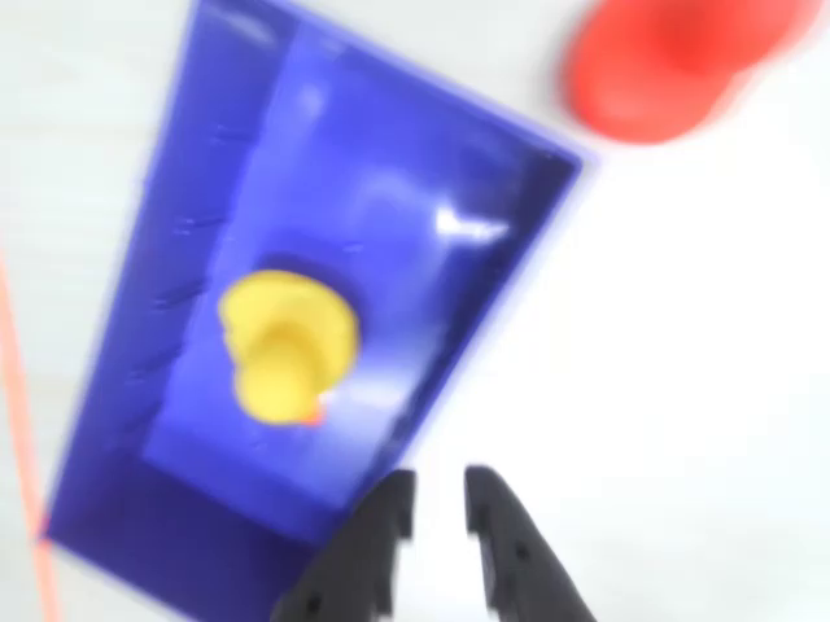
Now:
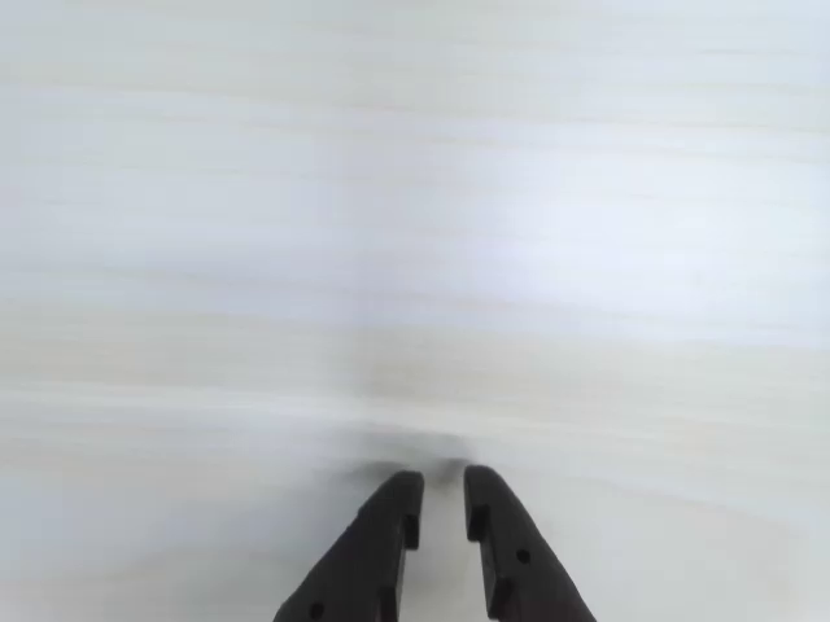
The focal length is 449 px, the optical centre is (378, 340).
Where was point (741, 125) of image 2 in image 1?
out of view
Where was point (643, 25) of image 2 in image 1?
out of view
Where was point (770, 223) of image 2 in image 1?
out of view
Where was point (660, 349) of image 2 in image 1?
out of view
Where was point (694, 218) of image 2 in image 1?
out of view
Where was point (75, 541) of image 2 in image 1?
out of view
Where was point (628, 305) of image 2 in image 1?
out of view
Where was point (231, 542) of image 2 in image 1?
out of view
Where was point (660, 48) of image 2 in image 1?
out of view
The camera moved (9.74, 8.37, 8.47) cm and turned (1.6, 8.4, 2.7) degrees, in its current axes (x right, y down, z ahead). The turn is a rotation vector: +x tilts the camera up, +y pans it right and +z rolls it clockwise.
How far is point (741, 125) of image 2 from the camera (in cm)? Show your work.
In image 1: out of view, so can't triangulate
Depth by eye ≈ 11.4 cm
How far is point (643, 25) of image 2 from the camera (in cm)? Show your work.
In image 1: out of view, so can't triangulate
Depth by eye ≈ 11.4 cm
